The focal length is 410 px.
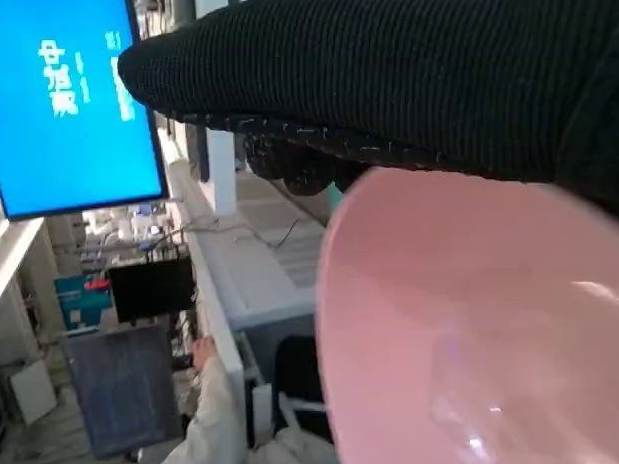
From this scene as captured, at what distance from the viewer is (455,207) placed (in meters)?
0.161

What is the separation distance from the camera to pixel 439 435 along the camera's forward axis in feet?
0.662

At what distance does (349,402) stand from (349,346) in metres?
0.029

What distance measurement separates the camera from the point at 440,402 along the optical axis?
20.5 centimetres

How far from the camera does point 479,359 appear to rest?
0.199m

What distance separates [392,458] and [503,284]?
0.103 metres

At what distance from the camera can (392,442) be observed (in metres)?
0.202

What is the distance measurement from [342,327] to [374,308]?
1.9 centimetres

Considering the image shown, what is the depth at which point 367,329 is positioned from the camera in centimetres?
20.3

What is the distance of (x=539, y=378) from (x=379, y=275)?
8.3 cm

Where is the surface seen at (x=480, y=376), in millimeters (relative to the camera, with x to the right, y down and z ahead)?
(85, 71, 199)

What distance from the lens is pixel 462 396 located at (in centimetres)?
20.2

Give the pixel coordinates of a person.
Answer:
[220, 416]

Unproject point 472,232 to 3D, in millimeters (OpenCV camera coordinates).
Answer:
(67, 0, 166)

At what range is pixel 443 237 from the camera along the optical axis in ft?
0.567
